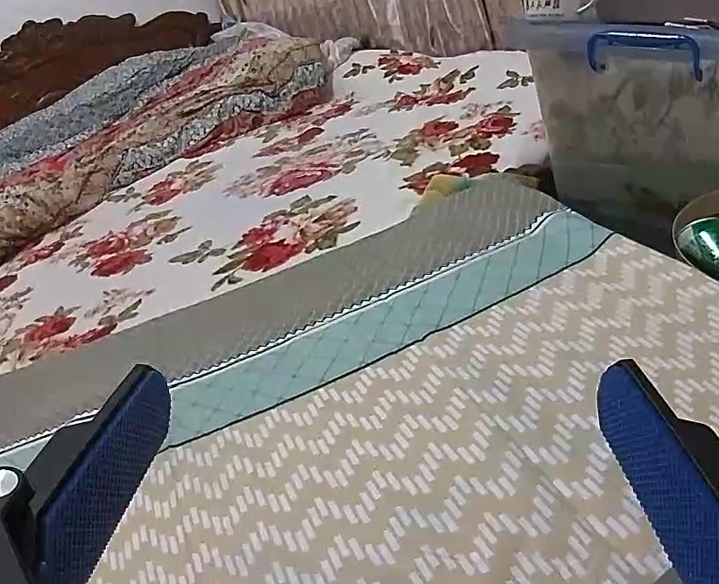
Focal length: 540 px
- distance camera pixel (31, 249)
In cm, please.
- 121.0 cm
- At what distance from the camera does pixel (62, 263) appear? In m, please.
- 1.051 m
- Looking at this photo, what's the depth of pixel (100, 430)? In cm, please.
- 8.9 cm
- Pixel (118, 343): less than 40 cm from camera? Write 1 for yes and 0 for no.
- 0
